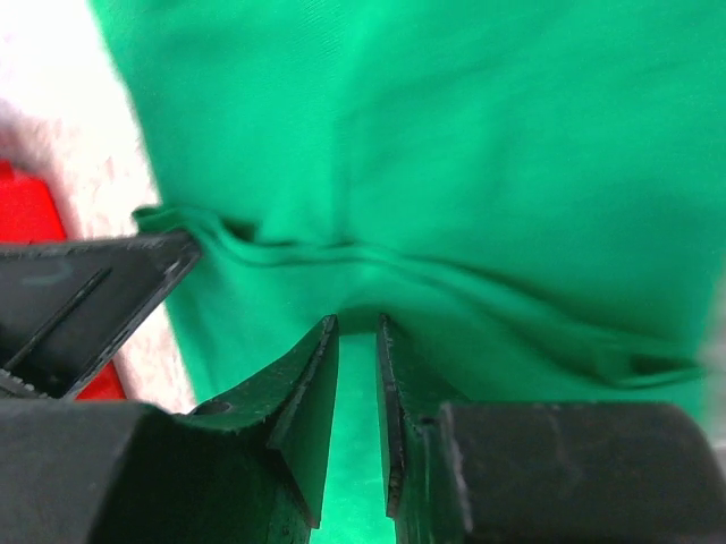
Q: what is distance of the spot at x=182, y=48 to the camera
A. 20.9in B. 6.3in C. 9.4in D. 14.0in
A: B.
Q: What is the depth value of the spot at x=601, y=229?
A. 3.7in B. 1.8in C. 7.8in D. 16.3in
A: A.
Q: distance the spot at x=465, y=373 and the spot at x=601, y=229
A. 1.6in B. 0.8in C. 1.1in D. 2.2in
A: D.
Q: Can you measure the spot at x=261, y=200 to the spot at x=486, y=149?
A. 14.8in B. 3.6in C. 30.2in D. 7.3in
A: B.
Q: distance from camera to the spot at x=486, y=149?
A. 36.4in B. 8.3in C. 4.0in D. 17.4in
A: C.
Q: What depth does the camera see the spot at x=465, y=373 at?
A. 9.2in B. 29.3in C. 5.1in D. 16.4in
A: C.
